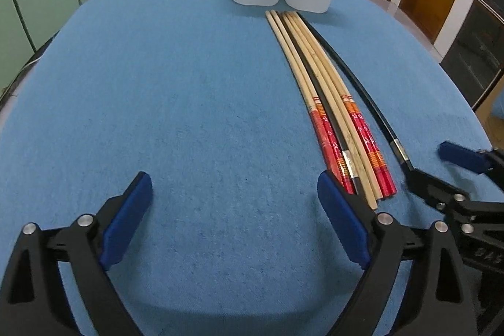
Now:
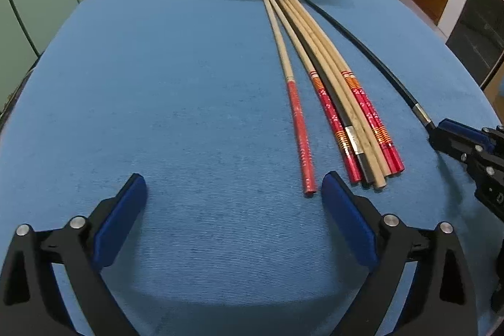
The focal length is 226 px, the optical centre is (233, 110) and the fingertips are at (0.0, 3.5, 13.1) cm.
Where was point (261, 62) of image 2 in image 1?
[264, 82]
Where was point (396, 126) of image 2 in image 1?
[386, 154]
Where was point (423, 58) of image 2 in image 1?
[418, 83]
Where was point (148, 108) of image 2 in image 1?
[150, 121]
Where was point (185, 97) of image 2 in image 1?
[188, 113]
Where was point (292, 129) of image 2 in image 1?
[292, 152]
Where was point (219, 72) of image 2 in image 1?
[222, 89]
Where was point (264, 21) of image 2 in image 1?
[267, 39]
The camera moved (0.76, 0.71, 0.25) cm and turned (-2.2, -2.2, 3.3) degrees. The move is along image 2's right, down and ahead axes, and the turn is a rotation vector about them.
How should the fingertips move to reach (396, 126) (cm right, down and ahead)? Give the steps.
Same point in image 1: (386, 154)
Lens distortion: large, but it has little effect on this depth
Corrected for the turn = (386, 154) rotated by (2.2, 2.2, -3.3) degrees = (400, 137)
Shift in y = 137 - 126 = 11 px
Pixels from centre = 137 - 110 = 27 px
Depth = (focal length * move down - pixels from centre * move ahead) / shift = (226 * 0.71 - 27 * 0.25) / 11 = (160.46 - 6.75) / 11 = 153.71 / 11 = 14.0 cm
Right of the camera ~ 12.6 cm
Down from the camera ~ 1.2 cm
From the fingertips = (right, down, depth) - fingertips = (12.6, 1.2, 14.0) - (0.0, 3.5, 13.1) = (12.6, -2.3, 0.9) cm
Is that point where the fingertips would close? no
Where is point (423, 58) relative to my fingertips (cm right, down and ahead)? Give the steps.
Same point in image 1: (418, 83)
Lens distortion: too large to triangulate
Estimated depth ~ 19.9 cm
Right of the camera ~ 23.6 cm
Down from the camera ~ -6.4 cm
From the fingertips = (right, down, depth) - fingertips = (23.6, -6.4, 19.9) - (0.0, 3.5, 13.1) = (23.6, -9.9, 6.8) cm
Is that point where the fingertips would close? no
